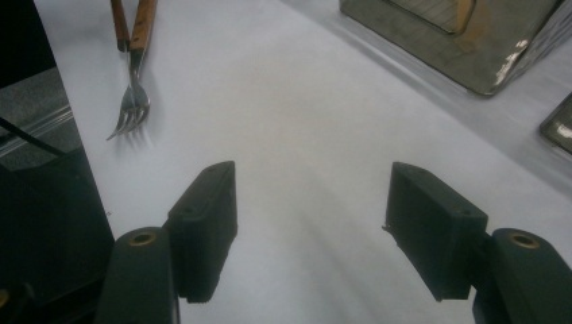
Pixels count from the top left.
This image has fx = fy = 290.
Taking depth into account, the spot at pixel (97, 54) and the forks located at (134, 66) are 5.2 cm apart.
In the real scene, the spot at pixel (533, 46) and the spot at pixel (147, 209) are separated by 24.5 cm, point to point.
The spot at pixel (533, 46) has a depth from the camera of 16.4 cm.
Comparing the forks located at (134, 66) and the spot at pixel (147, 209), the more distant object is the forks located at (134, 66).
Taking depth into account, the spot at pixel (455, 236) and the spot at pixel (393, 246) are 9.1 cm apart.
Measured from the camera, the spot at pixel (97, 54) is 27.5 cm away.
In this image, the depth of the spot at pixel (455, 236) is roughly 6.9 cm.
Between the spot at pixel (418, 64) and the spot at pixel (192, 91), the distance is 17.5 cm.
